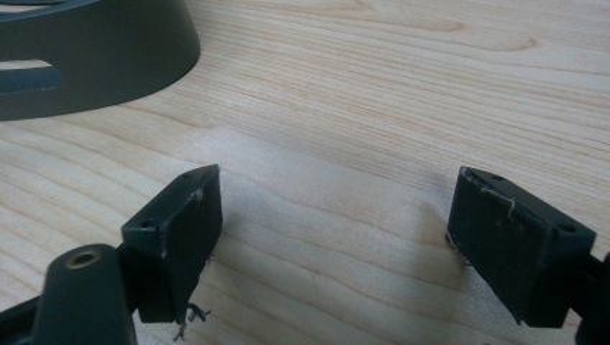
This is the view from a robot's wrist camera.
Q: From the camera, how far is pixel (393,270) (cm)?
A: About 13.3 cm.
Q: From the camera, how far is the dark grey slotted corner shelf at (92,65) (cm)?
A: About 16.5 cm.
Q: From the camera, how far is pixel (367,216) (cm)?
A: About 14.5 cm.
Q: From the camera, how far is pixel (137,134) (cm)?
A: About 17.7 cm.
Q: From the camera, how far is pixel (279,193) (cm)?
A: About 15.3 cm.
